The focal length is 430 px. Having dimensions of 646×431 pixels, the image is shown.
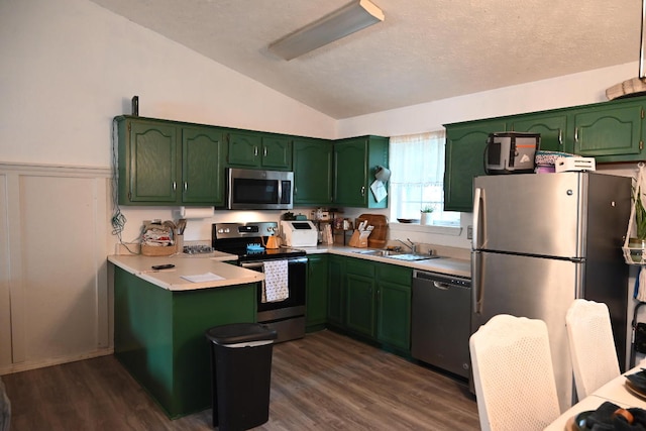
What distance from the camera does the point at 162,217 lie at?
13.7 ft

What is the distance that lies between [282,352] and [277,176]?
179 cm

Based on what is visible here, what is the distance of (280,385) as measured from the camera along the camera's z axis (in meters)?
3.32

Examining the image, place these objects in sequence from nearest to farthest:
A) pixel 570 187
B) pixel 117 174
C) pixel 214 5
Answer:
1. pixel 570 187
2. pixel 214 5
3. pixel 117 174

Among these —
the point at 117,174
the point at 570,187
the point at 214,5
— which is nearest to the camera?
the point at 570,187

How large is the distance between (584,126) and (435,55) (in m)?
1.21

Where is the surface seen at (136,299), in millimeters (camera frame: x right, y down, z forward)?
(-1444, 650, 3340)

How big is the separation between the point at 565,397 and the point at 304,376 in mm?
1850

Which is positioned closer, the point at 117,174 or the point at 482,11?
the point at 482,11

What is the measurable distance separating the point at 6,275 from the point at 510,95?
4.43 metres

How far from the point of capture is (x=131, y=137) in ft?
12.1

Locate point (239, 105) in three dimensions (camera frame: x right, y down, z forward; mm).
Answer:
(-896, -1183, 4633)

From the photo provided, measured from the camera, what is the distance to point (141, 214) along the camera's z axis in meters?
4.06

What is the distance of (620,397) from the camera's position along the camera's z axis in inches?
58.4

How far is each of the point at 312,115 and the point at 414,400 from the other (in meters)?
3.41

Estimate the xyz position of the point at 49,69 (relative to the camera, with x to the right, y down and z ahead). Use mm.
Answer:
(-2274, -1219, 3588)

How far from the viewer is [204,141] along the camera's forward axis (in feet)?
13.4

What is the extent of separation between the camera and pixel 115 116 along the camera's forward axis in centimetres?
388

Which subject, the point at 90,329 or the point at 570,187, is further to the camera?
the point at 90,329

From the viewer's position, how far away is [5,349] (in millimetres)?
3486

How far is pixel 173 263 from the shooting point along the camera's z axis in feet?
11.3

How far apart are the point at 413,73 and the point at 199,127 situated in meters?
2.02

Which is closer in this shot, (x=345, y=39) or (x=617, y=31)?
(x=617, y=31)
